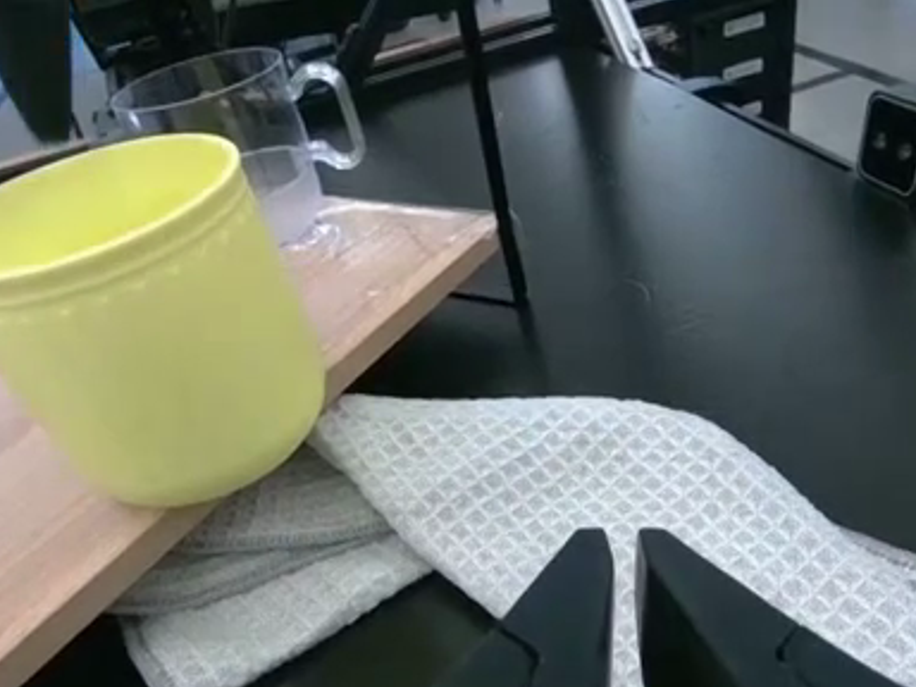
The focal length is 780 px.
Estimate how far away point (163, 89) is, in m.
0.344
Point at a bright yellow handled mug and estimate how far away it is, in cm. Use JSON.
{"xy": [103, 270], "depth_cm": 19.4}
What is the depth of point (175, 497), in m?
0.243
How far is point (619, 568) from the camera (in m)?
0.234
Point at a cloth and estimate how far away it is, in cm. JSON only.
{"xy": [485, 475], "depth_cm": 26.6}
